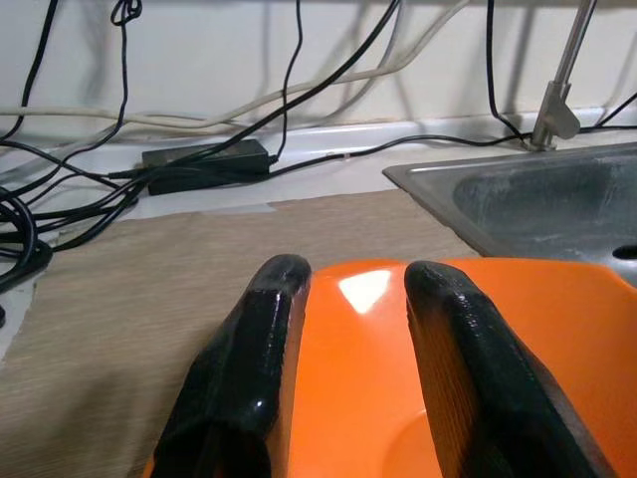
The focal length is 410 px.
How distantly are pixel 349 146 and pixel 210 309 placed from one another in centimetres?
33.6

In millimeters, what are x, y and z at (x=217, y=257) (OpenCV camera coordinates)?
(-85, 13, 324)

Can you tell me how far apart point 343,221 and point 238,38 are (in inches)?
9.65

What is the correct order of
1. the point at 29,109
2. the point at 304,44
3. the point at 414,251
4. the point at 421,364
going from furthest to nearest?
the point at 304,44 → the point at 29,109 → the point at 414,251 → the point at 421,364

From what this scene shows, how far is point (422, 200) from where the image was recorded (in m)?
0.42

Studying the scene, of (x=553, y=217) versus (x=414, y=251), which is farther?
(x=553, y=217)

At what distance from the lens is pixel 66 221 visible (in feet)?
1.14

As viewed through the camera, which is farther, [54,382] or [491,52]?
[491,52]

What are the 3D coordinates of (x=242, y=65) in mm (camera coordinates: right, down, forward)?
(-93, -202, 461)

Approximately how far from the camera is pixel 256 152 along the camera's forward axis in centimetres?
45.7

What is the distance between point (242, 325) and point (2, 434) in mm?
202

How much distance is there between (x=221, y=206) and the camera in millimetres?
407

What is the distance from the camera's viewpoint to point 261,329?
0.07 m

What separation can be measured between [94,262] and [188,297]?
9.6 centimetres

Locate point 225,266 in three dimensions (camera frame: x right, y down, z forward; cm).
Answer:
(-7.6, 2.0, 31.4)

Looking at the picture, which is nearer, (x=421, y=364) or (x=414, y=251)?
(x=421, y=364)

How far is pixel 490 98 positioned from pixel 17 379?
24.11 inches

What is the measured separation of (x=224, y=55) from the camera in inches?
17.71

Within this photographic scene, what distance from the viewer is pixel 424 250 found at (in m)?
0.34

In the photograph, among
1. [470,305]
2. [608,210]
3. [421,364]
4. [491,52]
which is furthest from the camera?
[608,210]

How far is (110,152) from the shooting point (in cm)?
44.2

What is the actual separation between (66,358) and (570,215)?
2.114ft

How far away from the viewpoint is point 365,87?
0.52m
